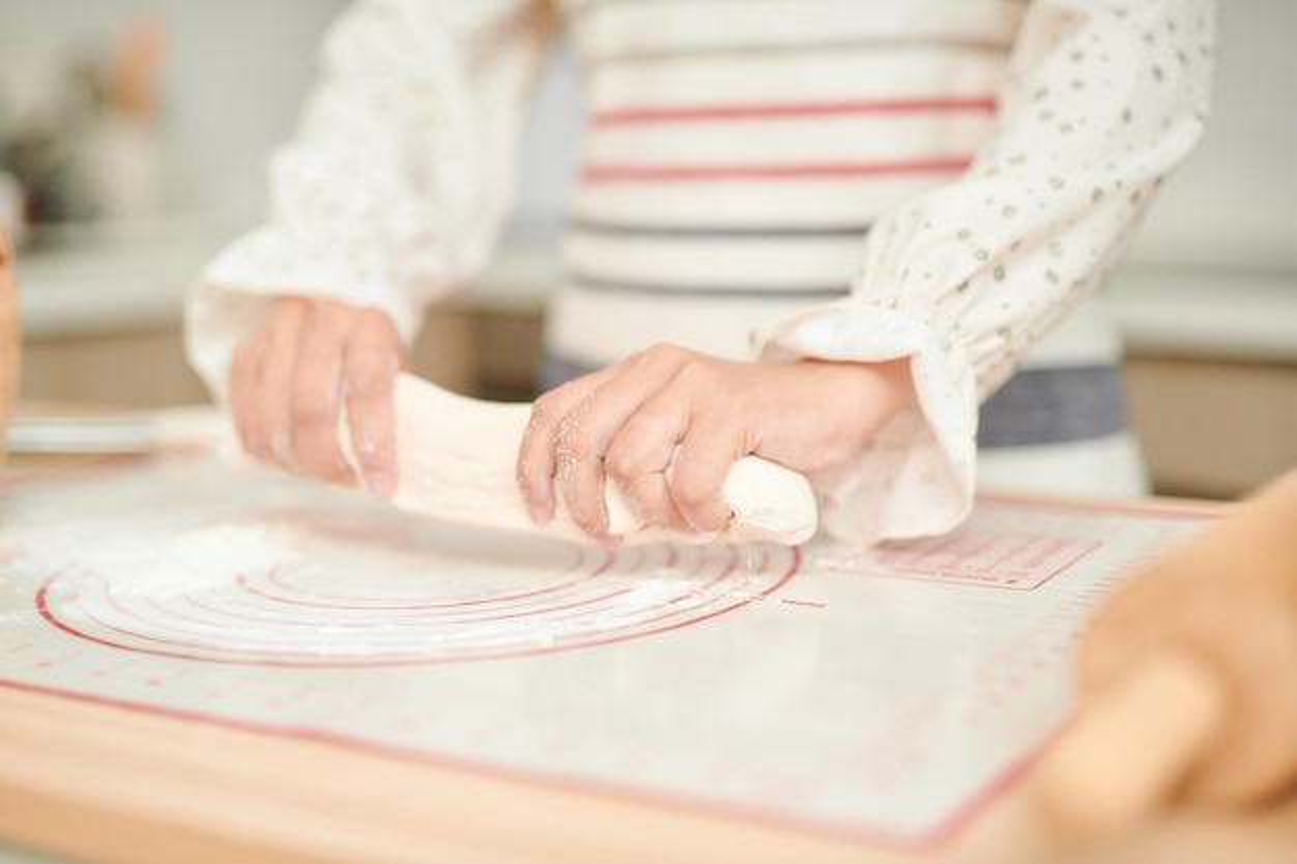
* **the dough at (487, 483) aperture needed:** 5.0 cm
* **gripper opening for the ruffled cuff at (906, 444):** 9.4 cm
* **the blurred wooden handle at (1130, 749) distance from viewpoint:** 60.7 cm
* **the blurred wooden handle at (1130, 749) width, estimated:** 3.3 cm
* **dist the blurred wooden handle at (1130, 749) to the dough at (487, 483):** 35.0 cm
